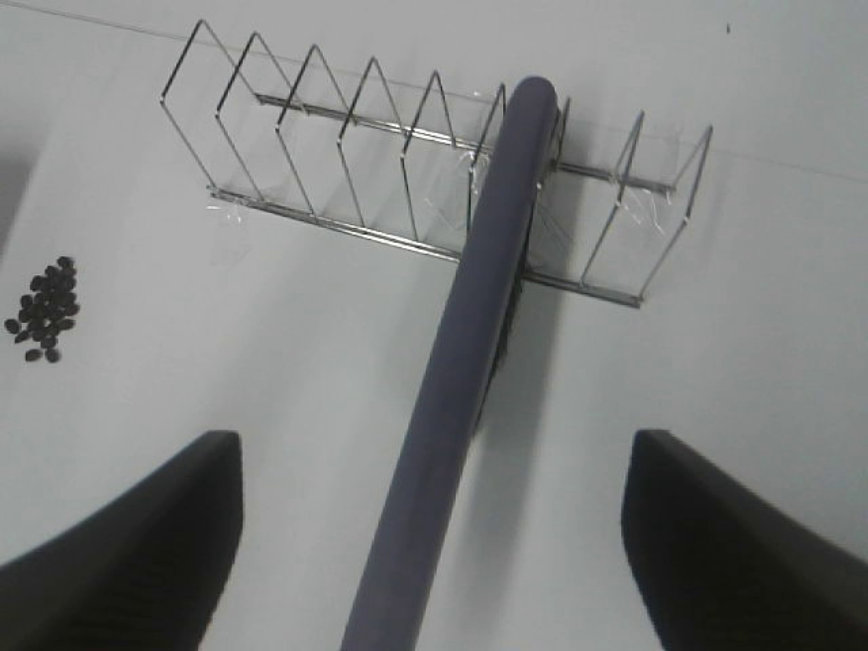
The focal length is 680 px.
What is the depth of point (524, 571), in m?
0.385
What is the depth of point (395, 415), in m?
0.416
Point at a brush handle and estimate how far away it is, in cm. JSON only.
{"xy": [389, 602], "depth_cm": 26.5}
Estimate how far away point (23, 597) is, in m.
0.068
